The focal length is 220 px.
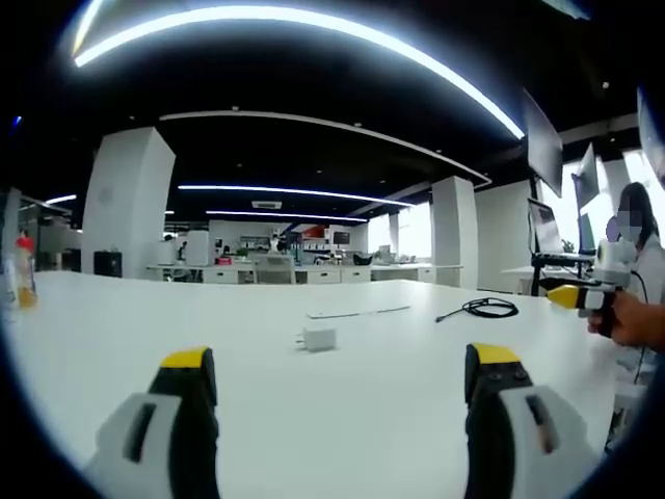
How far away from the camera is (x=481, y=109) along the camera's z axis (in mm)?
2062

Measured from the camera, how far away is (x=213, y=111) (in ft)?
6.66

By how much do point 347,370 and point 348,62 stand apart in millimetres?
2503

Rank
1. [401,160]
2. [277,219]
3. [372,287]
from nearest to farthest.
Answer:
[372,287]
[401,160]
[277,219]

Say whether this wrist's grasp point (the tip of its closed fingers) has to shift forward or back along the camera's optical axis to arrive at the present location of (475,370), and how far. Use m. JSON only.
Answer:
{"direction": "back", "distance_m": 0.051}

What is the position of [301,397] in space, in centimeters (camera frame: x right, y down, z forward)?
(-3.8, 16.0, 19.4)

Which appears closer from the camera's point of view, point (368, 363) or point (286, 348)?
point (368, 363)

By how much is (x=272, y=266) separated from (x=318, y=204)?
3.98m

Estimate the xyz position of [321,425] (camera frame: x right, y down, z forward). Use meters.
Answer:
(-0.014, 0.159, 0.149)

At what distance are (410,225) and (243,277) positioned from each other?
5.02 meters

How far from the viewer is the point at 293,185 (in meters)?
5.08

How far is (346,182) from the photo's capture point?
501.0 cm

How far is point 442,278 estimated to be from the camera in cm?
382.8

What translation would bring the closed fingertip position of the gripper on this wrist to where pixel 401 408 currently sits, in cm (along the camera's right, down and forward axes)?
(6.7, 10.9, 4.5)

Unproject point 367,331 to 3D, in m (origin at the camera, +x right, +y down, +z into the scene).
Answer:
(0.061, 0.168, 0.421)

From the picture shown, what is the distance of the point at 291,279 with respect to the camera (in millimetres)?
2153

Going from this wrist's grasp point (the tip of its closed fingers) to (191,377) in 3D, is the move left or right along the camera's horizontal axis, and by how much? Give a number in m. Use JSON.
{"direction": "left", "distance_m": 0.061}

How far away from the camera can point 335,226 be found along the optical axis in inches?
246.13

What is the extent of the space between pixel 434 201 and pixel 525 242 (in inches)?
98.44

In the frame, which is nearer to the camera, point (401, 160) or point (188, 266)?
point (188, 266)

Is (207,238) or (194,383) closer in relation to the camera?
(194,383)

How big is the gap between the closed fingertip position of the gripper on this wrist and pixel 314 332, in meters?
0.22

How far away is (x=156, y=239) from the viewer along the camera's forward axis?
8.017 feet

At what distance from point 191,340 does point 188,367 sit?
1.034 ft

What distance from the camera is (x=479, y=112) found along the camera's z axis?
84.32 inches

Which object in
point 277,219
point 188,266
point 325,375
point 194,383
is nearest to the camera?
point 194,383

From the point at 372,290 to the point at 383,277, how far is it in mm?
2615
